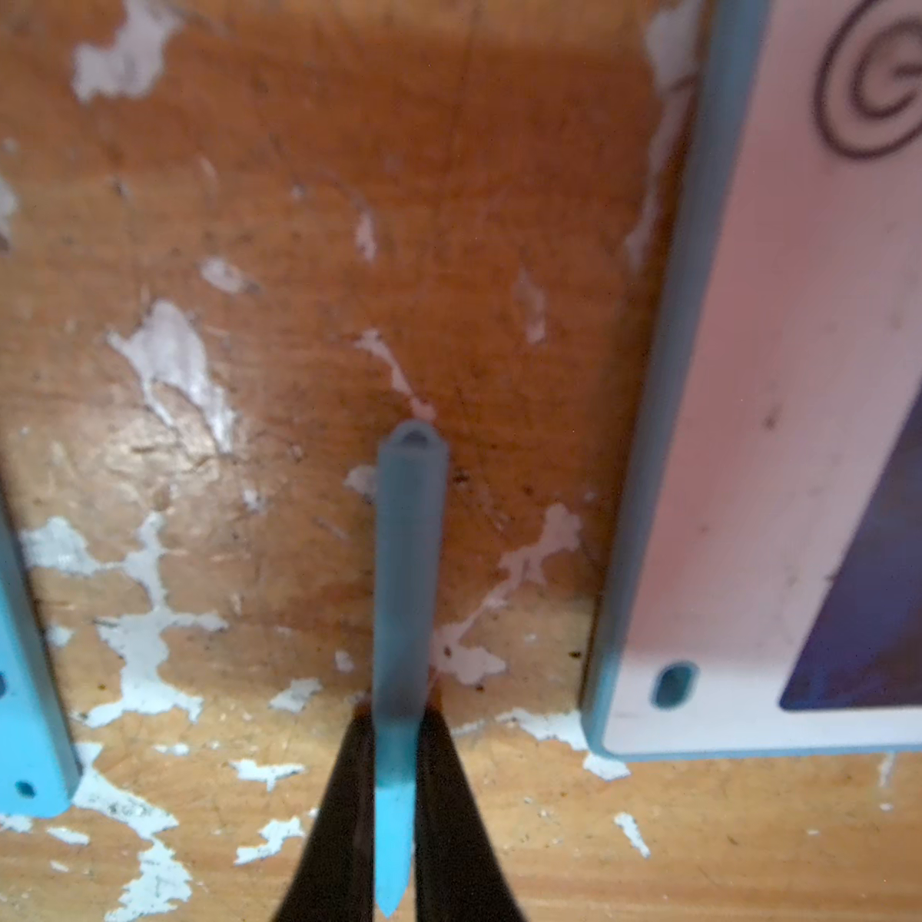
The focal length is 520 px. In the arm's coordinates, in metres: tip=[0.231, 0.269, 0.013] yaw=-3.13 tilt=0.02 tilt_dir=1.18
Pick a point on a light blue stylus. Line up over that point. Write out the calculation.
Light blue stylus: pixel (411, 452)
Where the gripper would land: (404, 748)
Gap right in the image ~ 0.001 m
Gap up in the image ~ 0.059 m
Image right, in the arm's axes = (cos(yaw), sin(yaw)) = (cos(-3.13), sin(-3.13)) = (-1.000, -0.012)
Image up, in the arm's axes = (-sin(yaw), cos(yaw)) = (0.012, -1.000)
Move = gap right * image right + gap up * image up = 0.001 * (-1.000, -0.012) + 0.059 * (0.012, -1.000) = (0.000, -0.059) m
New position = tip + move = (0.231, 0.269) + (0.000, -0.059) = (0.231, 0.210) m
Length of the move = sqrt(0.000**2 + (-0.059)**2) = 0.059 m
Lined up to begin with (within 0.02 m)? 0.059 >= 0.02, so no
